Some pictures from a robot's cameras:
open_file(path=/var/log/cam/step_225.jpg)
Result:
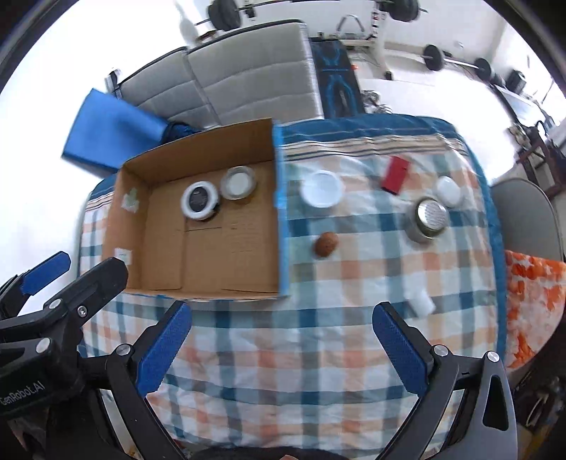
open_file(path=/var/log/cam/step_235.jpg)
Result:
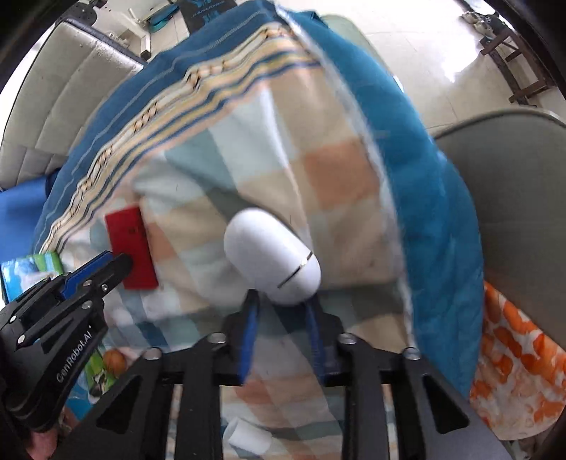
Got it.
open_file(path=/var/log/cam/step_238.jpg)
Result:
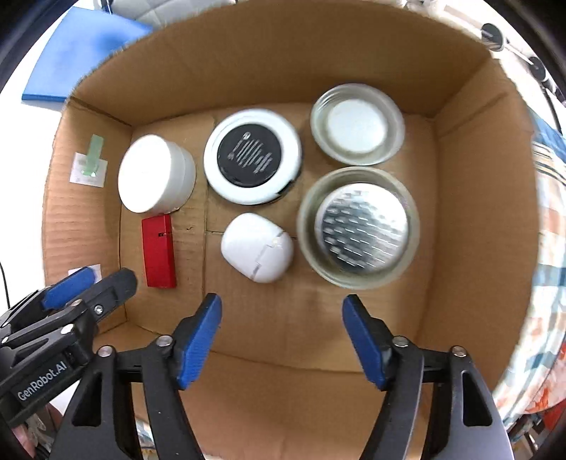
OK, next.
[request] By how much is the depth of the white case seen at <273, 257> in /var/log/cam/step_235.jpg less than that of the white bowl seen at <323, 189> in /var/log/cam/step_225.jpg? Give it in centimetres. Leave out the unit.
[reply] 22.2
